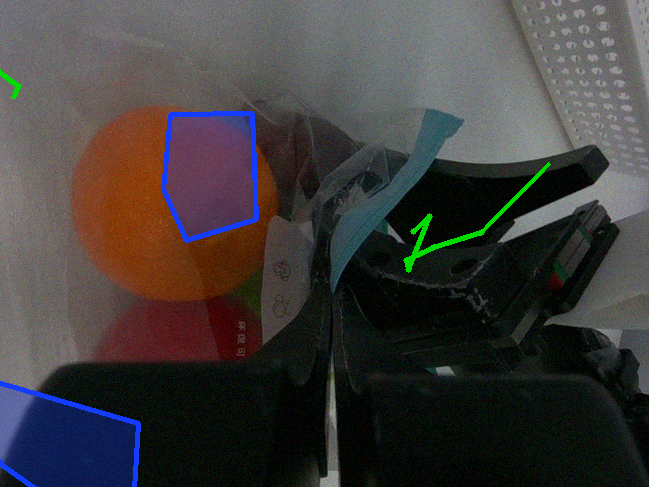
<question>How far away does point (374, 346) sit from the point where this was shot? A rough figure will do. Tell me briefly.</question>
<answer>The depth of point (374, 346) is 3 inches.</answer>
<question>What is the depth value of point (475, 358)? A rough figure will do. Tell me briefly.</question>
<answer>The z-distance from the camera to point (475, 358) is 5 inches.</answer>
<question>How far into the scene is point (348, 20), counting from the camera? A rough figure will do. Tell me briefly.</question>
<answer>The estimated depth of point (348, 20) from the camera is 9 inches.</answer>
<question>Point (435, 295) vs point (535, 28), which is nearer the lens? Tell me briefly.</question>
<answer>Comparing point (435, 295) with point (535, 28), the nearer to the camera is point (435, 295).</answer>
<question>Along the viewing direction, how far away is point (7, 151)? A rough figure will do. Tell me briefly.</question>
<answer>Looking through the camera, point (7, 151) is about 6 inches away.</answer>
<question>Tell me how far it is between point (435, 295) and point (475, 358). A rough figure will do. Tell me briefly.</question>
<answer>Between point (435, 295) and point (475, 358), the distance is 1 inch.</answer>
